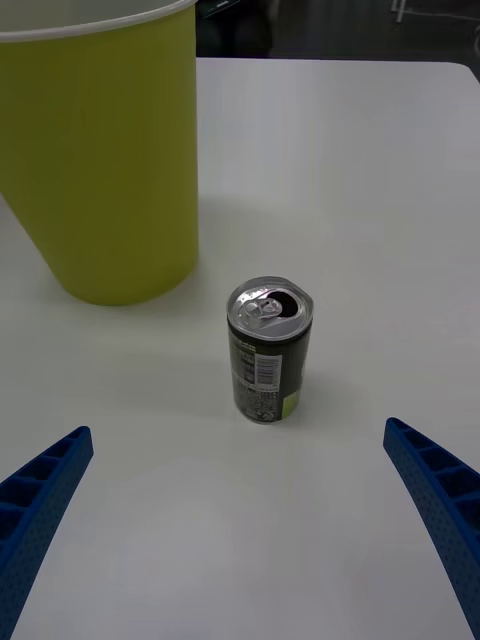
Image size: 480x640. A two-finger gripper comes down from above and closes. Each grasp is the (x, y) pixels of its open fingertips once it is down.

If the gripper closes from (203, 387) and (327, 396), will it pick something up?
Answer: No

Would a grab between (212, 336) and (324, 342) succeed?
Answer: Yes

